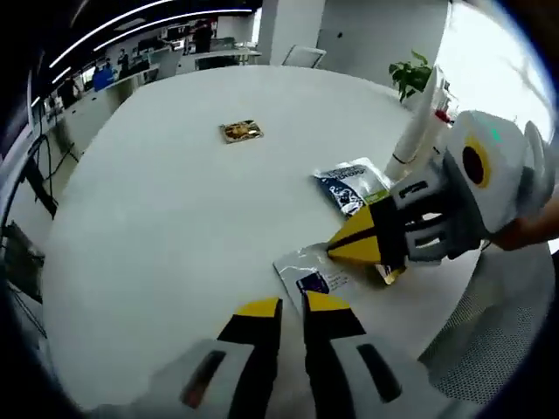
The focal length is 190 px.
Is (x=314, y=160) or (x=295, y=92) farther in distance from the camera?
(x=295, y=92)

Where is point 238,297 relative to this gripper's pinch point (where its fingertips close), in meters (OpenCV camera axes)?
(-0.033, 0.019, 0.006)

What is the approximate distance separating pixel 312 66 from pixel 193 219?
1.533 m

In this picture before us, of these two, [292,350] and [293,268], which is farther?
[293,268]

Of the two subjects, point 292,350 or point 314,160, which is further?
point 314,160

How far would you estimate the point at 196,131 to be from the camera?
0.271 meters

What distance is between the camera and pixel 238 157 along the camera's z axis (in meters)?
0.233

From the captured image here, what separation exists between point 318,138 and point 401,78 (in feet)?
2.809

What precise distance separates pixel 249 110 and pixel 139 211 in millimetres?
284

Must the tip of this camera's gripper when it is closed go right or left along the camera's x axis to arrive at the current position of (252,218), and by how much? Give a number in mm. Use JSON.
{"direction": "left", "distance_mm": 27}

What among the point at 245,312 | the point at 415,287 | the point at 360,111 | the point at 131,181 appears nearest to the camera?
the point at 245,312

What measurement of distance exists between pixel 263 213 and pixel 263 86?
467mm

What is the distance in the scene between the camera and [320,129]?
311 millimetres

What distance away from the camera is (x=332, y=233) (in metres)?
0.177

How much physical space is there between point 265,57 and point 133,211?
9.756ft

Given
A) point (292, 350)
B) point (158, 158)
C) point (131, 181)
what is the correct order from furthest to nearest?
1. point (158, 158)
2. point (131, 181)
3. point (292, 350)

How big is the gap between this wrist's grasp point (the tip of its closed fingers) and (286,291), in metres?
0.022

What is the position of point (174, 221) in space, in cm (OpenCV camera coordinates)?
(-11.0, 1.2, 16.4)

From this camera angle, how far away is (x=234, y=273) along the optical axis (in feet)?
0.466

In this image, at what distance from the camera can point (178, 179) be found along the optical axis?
199mm

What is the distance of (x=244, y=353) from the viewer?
4.9 cm

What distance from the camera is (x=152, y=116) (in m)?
0.314

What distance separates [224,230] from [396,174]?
253mm

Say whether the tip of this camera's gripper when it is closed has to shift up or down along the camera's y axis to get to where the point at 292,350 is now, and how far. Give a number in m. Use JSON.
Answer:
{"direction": "down", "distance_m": 0.056}

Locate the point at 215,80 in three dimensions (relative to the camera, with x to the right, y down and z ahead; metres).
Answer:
(-0.242, -0.458, 0.509)

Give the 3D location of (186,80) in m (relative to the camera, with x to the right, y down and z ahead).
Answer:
(-0.391, -0.520, 0.535)

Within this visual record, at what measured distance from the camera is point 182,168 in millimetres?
211
